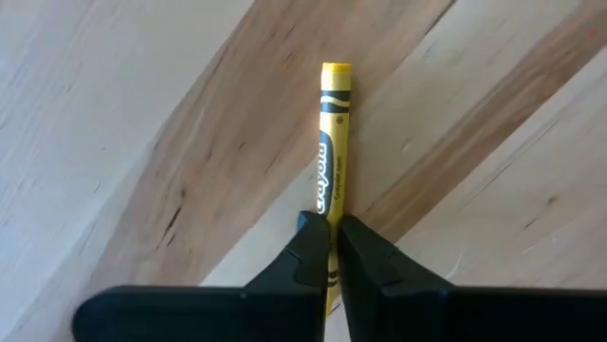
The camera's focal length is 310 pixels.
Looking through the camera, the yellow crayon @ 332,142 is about 9 cm away.
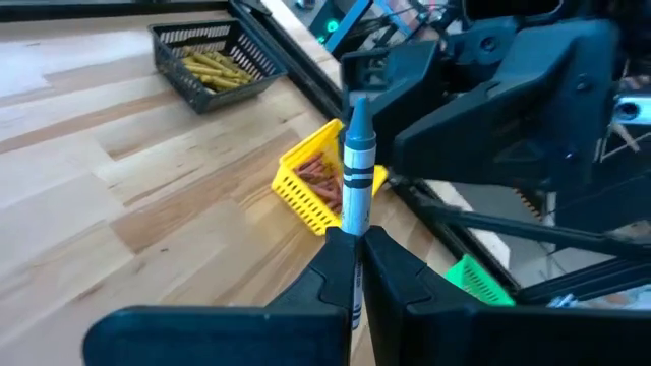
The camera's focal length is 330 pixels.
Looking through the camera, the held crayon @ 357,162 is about 9 cm away.
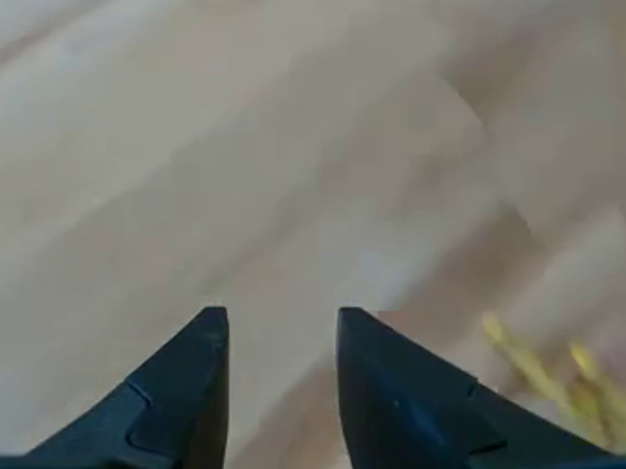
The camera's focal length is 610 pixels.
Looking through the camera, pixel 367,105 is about 34 cm away.
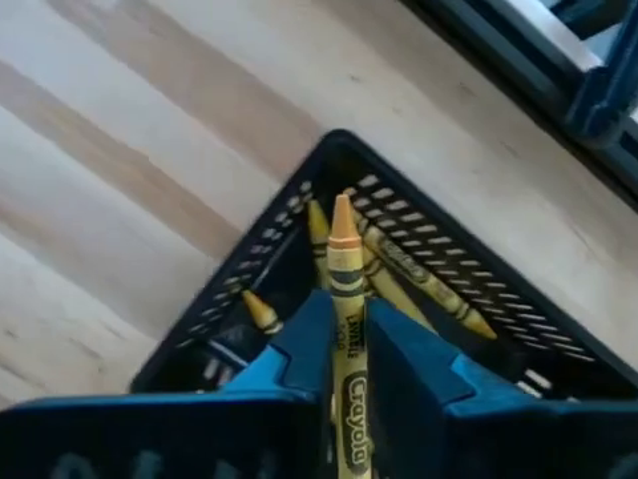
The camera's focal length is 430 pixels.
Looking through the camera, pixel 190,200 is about 19 cm away.
